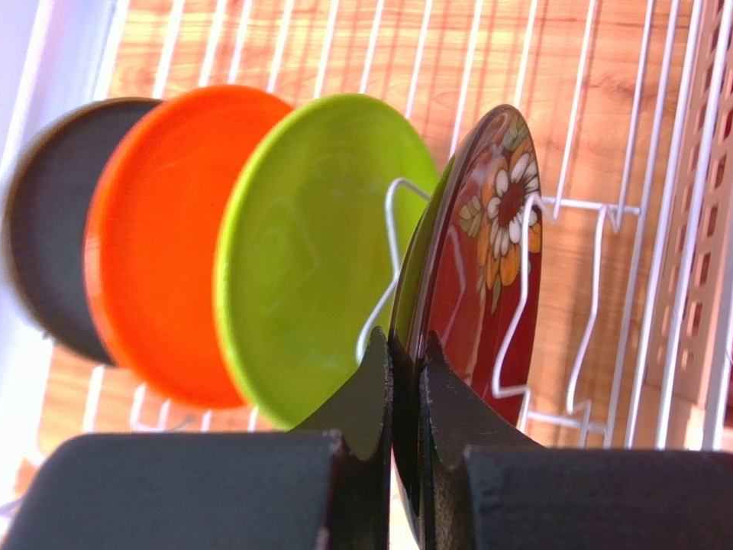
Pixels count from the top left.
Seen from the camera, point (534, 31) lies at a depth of 29 cm.
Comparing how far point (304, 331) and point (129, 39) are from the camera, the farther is point (129, 39).
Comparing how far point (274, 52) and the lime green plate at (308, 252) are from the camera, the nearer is the lime green plate at (308, 252).
